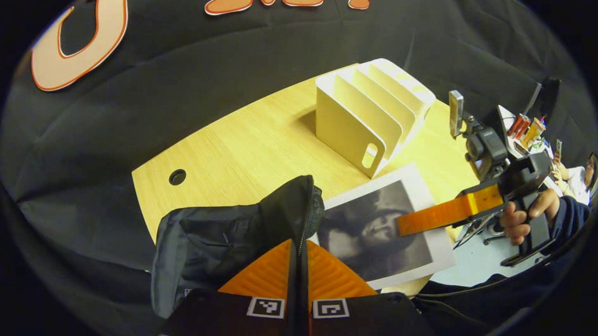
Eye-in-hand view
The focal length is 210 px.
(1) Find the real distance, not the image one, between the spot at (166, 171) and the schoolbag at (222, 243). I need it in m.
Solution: 0.350 meters
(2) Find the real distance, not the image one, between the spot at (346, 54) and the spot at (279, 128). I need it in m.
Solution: 0.556 meters
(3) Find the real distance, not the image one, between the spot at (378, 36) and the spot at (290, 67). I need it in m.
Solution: 0.447 meters
